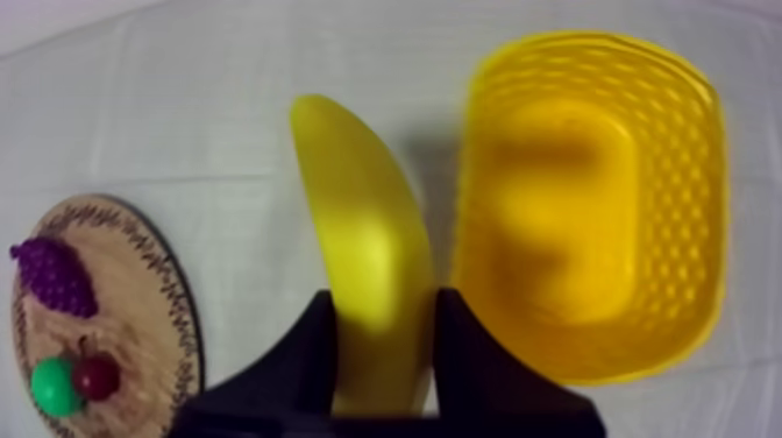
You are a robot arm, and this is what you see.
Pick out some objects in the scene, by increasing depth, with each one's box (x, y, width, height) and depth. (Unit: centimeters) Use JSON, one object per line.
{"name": "green toy fruit", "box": [30, 358, 54, 59], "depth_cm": 33.0}
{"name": "yellow plastic basket", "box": [452, 33, 275, 351], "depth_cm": 33.6}
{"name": "red toy cherry", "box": [71, 355, 49, 46], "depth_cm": 34.6}
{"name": "purple toy grapes", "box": [10, 236, 88, 82], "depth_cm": 34.7}
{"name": "round wooden board", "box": [13, 196, 191, 242], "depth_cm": 37.2}

